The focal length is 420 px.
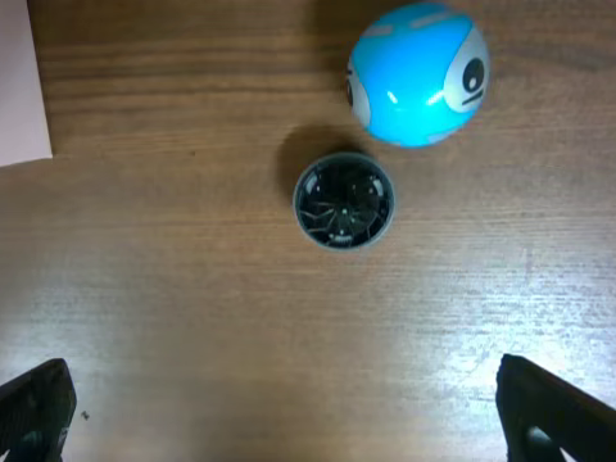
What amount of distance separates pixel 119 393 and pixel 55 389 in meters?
0.23

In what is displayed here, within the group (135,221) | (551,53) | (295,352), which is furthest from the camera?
(295,352)

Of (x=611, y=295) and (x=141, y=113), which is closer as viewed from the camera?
(x=141, y=113)

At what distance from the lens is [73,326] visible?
273mm

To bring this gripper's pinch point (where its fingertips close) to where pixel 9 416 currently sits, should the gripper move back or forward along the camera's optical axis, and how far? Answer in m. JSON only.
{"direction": "back", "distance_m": 0.023}

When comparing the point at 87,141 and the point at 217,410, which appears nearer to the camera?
the point at 87,141

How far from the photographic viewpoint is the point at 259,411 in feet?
0.94

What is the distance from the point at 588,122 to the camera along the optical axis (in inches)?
8.90

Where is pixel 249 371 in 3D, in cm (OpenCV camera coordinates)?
(-4.0, 9.4, 27.7)

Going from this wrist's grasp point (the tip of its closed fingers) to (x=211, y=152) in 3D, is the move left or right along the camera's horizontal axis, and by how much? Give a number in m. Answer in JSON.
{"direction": "left", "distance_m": 0.048}

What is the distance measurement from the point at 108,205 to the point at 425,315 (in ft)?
0.68

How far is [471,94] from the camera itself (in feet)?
0.57

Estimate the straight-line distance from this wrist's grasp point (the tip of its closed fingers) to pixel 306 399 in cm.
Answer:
20.3

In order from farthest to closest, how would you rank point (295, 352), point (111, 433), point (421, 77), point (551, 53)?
point (111, 433) → point (295, 352) → point (551, 53) → point (421, 77)

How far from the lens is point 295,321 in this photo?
0.27 m

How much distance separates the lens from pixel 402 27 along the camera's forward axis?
169 mm

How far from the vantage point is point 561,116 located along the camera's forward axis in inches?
8.88

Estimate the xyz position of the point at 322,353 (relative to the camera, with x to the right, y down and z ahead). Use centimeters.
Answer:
(0.9, 7.9, 27.1)

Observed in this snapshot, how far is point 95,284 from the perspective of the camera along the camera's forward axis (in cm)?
26.3

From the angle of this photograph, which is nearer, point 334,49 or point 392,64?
point 392,64

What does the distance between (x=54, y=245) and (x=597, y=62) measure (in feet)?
1.06

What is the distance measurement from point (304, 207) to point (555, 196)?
138 millimetres

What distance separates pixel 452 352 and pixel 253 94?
0.20m

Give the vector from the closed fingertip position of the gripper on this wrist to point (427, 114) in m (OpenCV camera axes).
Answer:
(0.057, -0.082, 0.080)

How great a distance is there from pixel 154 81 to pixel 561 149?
223 millimetres

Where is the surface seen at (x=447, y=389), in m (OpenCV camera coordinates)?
(0.089, 0.102, 0.275)

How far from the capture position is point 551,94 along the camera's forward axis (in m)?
0.22
